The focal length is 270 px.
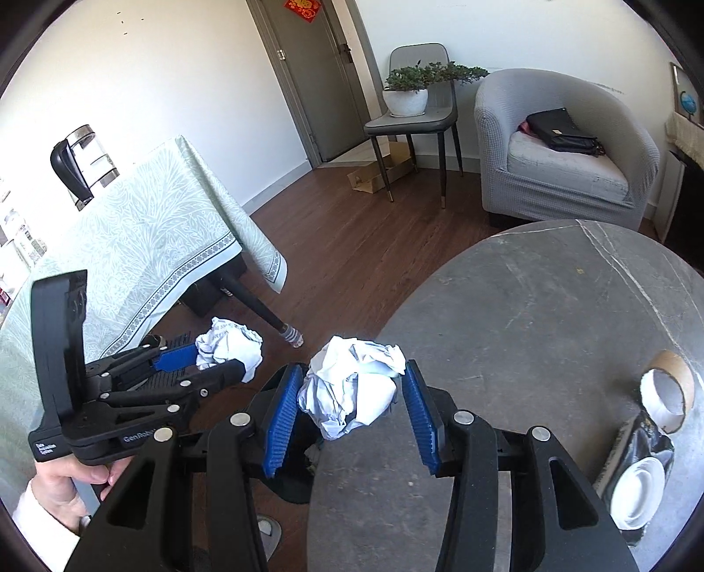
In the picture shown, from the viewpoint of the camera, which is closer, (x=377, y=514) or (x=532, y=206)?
(x=377, y=514)

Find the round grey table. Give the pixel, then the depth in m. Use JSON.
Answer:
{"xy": [550, 317], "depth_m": 0.162}

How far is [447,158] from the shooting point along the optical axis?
1426mm

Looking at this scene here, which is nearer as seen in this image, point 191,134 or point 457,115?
point 457,115

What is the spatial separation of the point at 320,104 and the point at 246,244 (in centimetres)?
206.8

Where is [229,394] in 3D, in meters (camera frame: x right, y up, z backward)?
(-0.423, -0.337, -0.825)

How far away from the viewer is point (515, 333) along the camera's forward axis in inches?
6.50

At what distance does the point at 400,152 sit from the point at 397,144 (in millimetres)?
55

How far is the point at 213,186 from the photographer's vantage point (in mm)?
454

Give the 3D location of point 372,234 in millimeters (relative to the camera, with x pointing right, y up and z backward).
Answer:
(96, 285, -1211)

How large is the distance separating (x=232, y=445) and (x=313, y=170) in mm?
2397

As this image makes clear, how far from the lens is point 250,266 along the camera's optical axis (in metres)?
1.328

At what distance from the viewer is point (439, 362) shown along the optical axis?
0.170 metres

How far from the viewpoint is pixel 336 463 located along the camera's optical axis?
0.142 meters

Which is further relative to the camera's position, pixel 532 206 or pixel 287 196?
pixel 287 196

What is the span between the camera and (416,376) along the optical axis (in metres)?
0.101

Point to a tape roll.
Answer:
[669, 387]

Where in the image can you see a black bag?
(647, 436)

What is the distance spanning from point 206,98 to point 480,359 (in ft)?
6.734

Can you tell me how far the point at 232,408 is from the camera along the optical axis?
78.2 centimetres

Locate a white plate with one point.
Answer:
[638,493]
